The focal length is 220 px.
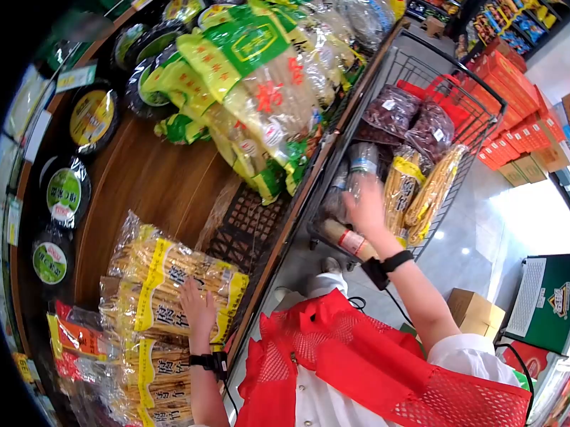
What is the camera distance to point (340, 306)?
1.467 feet

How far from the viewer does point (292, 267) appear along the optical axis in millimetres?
1359

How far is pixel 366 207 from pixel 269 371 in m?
0.361

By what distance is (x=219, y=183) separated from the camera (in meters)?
0.713

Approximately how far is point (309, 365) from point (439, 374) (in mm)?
218

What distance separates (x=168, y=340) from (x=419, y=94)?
4.012 feet

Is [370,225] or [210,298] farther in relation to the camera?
[210,298]

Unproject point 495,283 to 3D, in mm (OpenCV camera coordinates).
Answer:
(1812, 597, 1174)

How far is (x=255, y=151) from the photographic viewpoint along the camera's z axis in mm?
524

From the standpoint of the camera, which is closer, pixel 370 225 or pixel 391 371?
pixel 391 371

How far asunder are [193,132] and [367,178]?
413 millimetres

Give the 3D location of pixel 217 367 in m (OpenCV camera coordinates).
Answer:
(-0.166, 0.334, 0.384)

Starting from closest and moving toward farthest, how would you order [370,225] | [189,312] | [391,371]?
1. [391,371]
2. [370,225]
3. [189,312]

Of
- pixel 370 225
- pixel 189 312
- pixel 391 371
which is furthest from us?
pixel 189 312

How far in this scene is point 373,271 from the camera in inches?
15.60

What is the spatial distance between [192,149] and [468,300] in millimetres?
1697

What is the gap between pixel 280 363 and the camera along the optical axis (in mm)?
316

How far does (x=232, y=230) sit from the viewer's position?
0.703 metres

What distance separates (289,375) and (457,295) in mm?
1529

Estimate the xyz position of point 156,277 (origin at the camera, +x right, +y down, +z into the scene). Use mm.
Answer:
(-340, 154, 482)

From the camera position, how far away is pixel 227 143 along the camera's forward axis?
0.540 m

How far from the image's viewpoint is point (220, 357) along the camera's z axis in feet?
1.339

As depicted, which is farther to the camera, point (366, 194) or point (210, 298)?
point (210, 298)
